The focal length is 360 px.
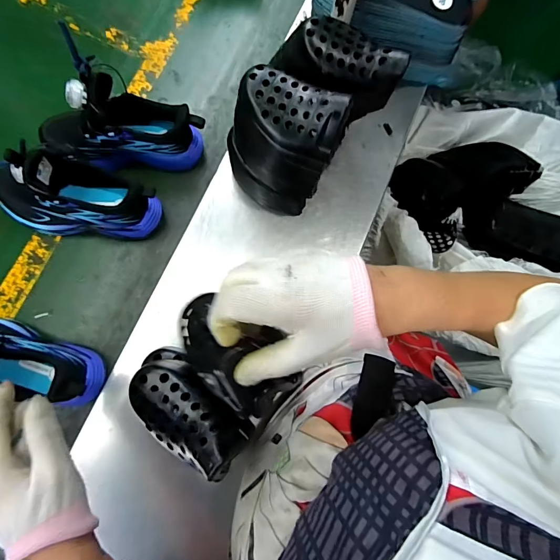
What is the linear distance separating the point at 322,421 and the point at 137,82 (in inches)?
22.31

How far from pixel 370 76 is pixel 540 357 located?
31.4cm

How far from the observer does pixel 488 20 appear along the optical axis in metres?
1.26

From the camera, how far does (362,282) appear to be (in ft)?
0.76

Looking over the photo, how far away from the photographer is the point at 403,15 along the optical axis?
18.83 inches

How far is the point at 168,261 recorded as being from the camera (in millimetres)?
502

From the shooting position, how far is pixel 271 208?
0.53m

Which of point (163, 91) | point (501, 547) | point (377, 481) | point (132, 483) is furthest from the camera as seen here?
point (163, 91)

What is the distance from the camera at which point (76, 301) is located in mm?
505

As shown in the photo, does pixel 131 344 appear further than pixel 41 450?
Yes

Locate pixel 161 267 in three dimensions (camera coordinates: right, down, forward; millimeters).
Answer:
(-165, -18, 504)

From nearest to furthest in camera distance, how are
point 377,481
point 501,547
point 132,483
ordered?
1. point 501,547
2. point 377,481
3. point 132,483

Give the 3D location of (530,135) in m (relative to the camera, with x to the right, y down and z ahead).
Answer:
(0.606, -0.350, 0.878)

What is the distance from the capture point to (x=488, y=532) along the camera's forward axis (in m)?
0.17

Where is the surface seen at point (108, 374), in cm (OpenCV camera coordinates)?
(-22.1, 12.2, 46.7)

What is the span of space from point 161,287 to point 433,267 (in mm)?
492

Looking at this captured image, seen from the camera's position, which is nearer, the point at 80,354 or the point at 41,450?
the point at 41,450

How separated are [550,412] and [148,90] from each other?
635mm

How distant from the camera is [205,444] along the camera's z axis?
1.058ft

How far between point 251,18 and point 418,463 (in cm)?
70.8

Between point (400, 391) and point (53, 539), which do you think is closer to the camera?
point (53, 539)

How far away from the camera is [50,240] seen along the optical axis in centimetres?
50.5

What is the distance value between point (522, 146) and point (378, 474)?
923 millimetres
